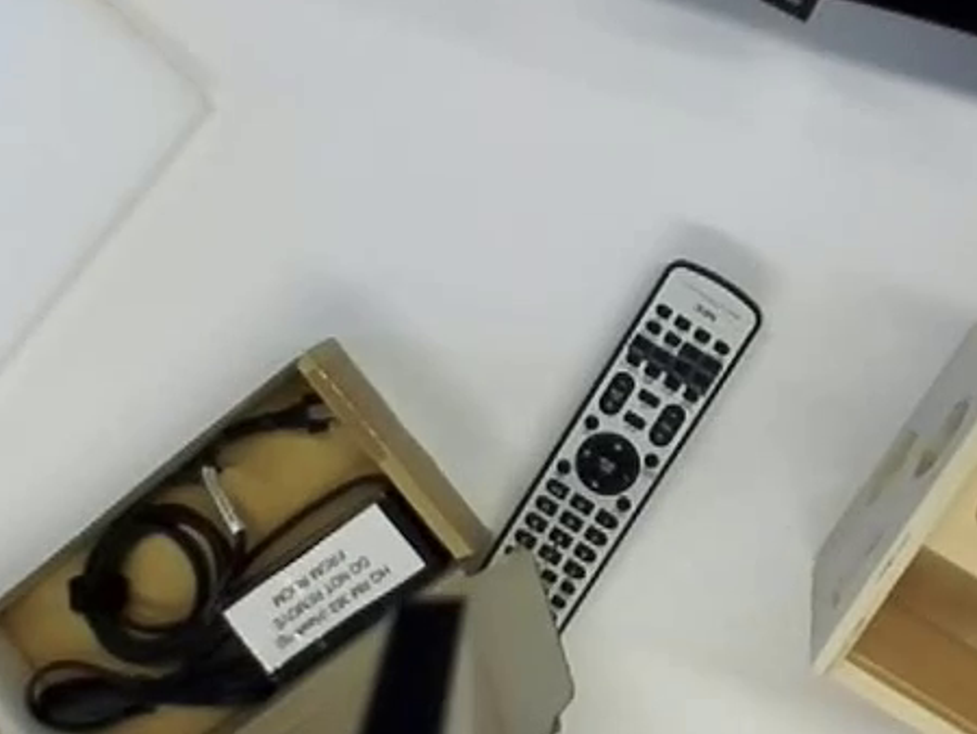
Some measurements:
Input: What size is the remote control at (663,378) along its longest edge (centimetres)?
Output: 16.2cm
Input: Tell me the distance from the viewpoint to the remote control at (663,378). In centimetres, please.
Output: 72.8cm
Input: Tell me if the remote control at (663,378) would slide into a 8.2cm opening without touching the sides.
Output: Yes
